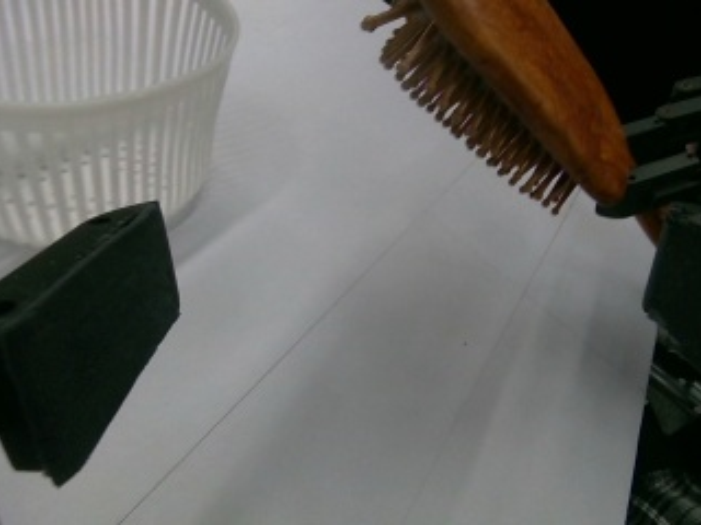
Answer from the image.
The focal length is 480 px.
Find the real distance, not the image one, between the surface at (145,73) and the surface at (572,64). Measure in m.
I'd say 0.243 meters.
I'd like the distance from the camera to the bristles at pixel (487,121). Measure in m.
Somewhere near 0.140 meters.
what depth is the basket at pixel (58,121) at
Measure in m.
0.169 meters, roughly.
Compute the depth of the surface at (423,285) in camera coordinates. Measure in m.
Its depth is about 0.304 meters.
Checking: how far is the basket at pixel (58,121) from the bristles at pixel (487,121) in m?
About 0.145 meters, straight-line.
